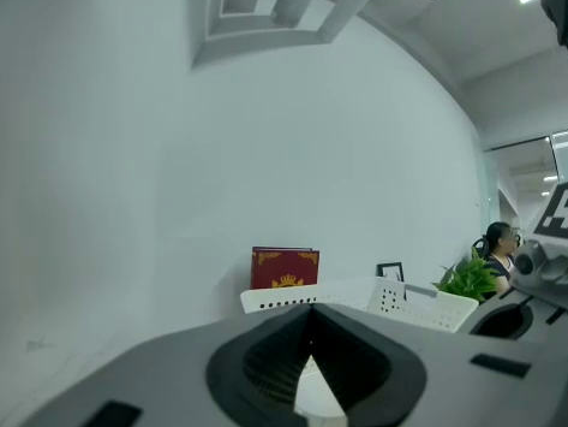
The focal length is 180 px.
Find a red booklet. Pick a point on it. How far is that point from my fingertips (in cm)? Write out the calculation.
Where the fingertips would meet: pixel (321, 298), depth ≈ 11.0 cm
Red booklet: pixel (276, 267), depth ≈ 43.5 cm
Ahead = object depth - fingertip depth = 43.5 - 11.0 = 32.5 cm
Right of the fingertips ≈ -8.8 cm
Down from the fingertips ≈ 7.6 cm
Straight-line distance = √(ahead² + right² + down²) = √(32.5² + (-8.8)² + 7.6²) = 34.5 cm
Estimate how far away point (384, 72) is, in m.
0.884
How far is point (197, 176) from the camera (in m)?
0.467
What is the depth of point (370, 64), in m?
0.836
